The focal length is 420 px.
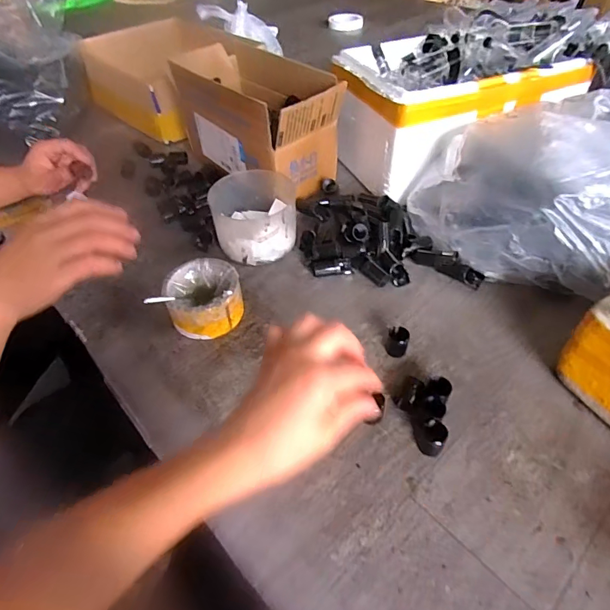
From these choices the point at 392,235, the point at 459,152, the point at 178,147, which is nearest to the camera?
the point at 459,152

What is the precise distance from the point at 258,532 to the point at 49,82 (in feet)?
2.854

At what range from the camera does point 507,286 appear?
1.693 feet

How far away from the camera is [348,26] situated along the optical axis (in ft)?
4.014

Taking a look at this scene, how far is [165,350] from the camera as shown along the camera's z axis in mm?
475

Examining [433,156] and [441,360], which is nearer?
[441,360]

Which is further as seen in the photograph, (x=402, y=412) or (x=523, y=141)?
(x=523, y=141)

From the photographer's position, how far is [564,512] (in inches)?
13.66

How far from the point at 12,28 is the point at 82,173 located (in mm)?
506

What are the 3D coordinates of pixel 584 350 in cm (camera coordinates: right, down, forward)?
(25.4, 4.1, 37.9)

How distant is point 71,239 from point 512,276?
1.574ft

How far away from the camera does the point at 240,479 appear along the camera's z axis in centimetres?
27.7

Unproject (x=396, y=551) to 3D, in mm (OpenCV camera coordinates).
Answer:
(73, 196, 331)

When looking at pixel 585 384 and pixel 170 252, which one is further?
pixel 170 252

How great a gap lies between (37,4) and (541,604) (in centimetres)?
117.2

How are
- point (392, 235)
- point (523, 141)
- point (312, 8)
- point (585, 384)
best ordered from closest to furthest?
point (585, 384) < point (523, 141) < point (392, 235) < point (312, 8)

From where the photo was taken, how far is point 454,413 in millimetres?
410

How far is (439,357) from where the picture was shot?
45.2cm

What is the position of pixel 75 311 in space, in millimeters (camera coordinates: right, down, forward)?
(-286, 8, 520)

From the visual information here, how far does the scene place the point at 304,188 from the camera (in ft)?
2.102

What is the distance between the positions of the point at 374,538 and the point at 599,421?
243 mm

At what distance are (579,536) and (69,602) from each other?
0.375 m

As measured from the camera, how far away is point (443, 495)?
0.358 meters
